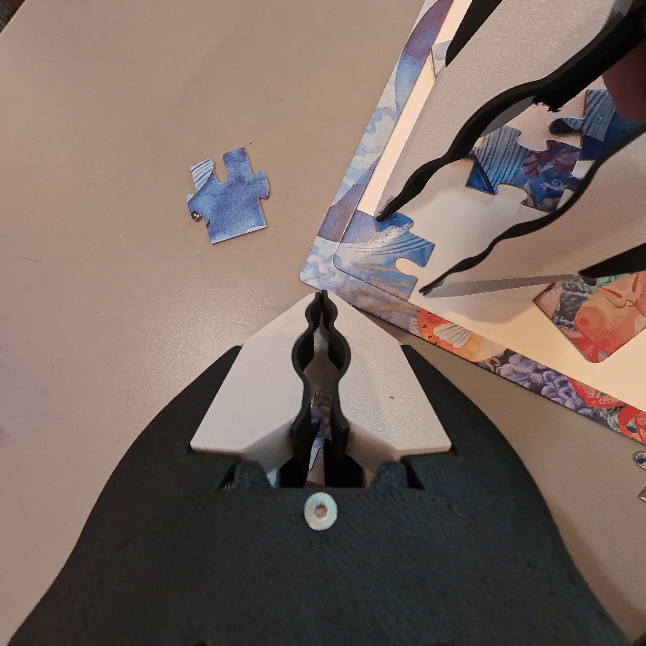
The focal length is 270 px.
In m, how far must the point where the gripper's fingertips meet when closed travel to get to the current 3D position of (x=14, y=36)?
0.242

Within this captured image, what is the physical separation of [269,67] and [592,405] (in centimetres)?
25.2

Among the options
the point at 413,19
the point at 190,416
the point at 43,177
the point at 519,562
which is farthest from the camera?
the point at 43,177

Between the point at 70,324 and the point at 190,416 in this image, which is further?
the point at 70,324

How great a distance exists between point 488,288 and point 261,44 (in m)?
0.178

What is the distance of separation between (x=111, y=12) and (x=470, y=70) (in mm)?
209

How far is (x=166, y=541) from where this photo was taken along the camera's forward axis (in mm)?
45

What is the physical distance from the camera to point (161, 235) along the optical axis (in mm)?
160

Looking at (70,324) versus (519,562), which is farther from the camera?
(70,324)

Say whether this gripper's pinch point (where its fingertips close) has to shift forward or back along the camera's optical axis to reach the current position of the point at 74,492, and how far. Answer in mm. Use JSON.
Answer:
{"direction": "forward", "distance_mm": 20}

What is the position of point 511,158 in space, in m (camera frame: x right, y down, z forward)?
(0.098, -0.085, 0.141)

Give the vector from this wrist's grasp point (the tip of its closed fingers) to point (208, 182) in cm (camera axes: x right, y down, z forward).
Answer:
(-6.6, -6.5, 0.4)

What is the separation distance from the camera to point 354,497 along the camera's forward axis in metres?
0.051

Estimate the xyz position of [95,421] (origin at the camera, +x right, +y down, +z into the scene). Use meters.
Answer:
(-0.141, 0.061, 0.168)

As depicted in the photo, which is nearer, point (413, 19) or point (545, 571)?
point (545, 571)

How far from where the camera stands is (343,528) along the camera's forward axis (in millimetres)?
47

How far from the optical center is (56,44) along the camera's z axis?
0.160 metres

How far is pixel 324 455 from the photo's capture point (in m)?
0.156

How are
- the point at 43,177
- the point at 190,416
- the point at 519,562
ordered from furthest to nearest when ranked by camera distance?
the point at 43,177 → the point at 190,416 → the point at 519,562

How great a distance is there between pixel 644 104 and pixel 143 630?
7.35 inches

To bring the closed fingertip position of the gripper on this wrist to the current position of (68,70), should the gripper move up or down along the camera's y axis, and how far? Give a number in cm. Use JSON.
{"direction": "up", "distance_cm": 13.4}

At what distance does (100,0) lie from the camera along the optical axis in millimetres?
157

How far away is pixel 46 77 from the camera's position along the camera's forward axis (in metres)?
0.162

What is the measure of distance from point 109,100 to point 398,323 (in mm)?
212

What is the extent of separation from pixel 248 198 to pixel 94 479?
0.197 metres

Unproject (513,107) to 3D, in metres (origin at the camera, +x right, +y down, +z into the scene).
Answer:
(0.073, -0.082, 0.103)

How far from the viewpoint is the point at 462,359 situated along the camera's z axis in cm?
14.8
